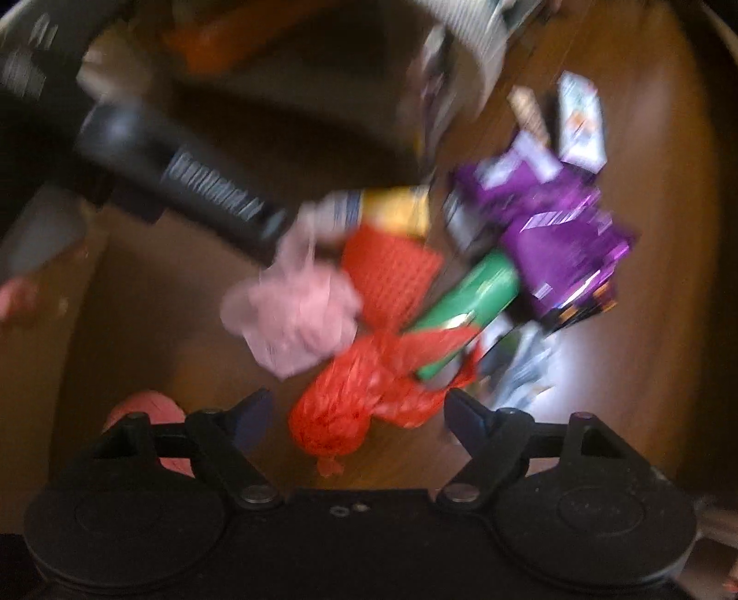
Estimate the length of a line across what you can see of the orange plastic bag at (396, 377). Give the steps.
Physical size ~ 20.1 cm
Edge pixels: (293, 438), (478, 330)
Apparent size = sqrt((478 - 293)**2 + (438 - 330)**2) = 214 px
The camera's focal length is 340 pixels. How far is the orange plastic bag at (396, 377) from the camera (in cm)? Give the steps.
Depth = focal length * physical size / apparent size = 340 * 20.1 / 214 = 31.9 cm
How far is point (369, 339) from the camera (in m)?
0.308
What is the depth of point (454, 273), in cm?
34.9
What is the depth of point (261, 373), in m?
0.357
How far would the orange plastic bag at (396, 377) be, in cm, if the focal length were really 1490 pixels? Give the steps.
Depth = focal length * physical size / apparent size = 1490 * 20.1 / 214 = 139.9 cm
